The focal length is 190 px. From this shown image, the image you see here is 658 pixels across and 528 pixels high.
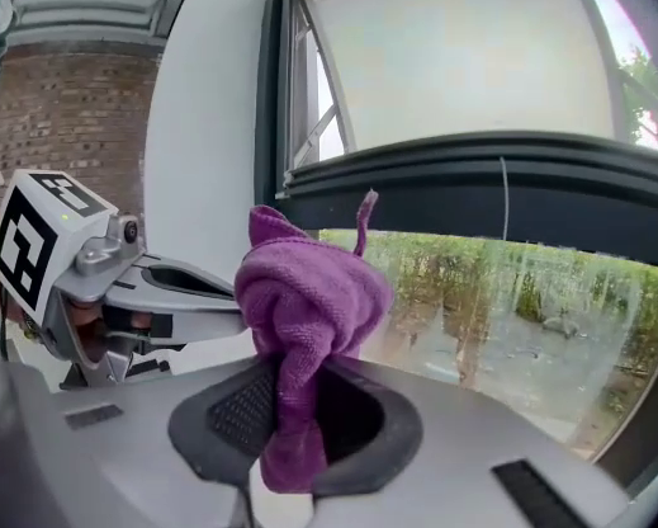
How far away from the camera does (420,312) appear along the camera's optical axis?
1.285 ft

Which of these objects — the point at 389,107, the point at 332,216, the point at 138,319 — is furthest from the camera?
the point at 389,107

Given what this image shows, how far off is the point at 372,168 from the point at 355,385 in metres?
0.290

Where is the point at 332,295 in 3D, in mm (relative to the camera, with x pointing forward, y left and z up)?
(84, -2, -14)

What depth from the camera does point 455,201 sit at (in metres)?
0.226

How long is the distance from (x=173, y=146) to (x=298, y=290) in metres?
0.423

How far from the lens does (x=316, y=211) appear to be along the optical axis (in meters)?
0.374

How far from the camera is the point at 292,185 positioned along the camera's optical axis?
0.392 metres

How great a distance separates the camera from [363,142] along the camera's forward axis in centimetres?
50.4

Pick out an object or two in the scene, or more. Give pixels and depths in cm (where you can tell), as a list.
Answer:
- purple cloth [311,306]: 8.2 cm
- brick wall [62,89]

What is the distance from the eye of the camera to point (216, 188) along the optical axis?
1.160 ft

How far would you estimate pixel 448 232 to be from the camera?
9.67 inches

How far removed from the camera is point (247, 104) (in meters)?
0.360

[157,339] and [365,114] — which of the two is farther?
[365,114]

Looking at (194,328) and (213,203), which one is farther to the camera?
(213,203)

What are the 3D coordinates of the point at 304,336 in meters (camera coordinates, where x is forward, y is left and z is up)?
(0.079, 0.010, -0.031)

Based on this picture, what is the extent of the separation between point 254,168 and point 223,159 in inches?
3.00
